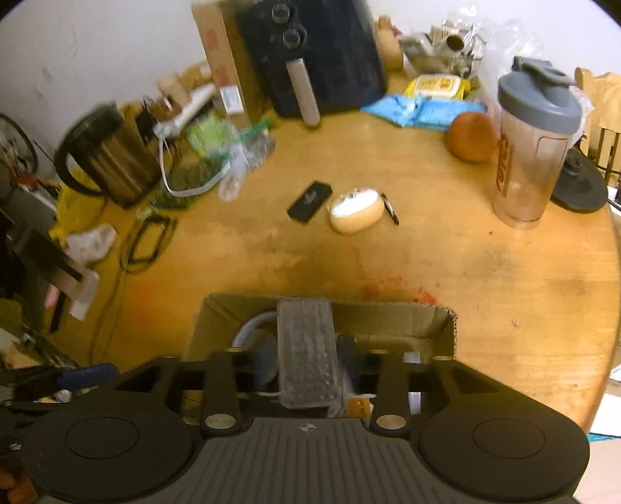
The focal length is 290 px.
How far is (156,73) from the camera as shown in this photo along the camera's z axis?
85.2cm

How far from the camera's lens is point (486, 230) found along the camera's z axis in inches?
11.92

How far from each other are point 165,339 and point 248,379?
0.33 meters

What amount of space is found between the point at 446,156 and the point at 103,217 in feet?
2.78

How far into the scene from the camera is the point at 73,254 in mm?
527

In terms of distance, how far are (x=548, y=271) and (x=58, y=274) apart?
784 mm

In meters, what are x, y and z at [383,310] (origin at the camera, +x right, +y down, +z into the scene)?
(0.063, 0.034, 0.232)

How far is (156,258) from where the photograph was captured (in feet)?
1.55

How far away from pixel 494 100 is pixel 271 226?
0.42 meters

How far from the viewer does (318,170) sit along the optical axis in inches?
17.88

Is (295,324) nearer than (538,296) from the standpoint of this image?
Yes

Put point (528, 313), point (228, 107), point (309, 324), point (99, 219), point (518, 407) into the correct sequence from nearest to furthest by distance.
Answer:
point (518, 407)
point (309, 324)
point (528, 313)
point (228, 107)
point (99, 219)

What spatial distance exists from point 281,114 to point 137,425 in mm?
650

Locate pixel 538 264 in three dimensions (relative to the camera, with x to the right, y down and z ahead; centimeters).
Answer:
(26.7, -0.5, 25.6)

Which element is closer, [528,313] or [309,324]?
[309,324]

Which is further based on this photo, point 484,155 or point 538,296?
point 484,155

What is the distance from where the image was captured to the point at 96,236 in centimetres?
53.0

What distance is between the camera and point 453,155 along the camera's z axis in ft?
1.26

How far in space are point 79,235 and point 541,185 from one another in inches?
32.76

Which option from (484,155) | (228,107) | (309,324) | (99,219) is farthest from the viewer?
(99,219)

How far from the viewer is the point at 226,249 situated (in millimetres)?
424

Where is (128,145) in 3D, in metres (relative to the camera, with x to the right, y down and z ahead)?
(-0.423, -0.294, 0.551)

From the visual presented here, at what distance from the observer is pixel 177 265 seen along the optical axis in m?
0.44
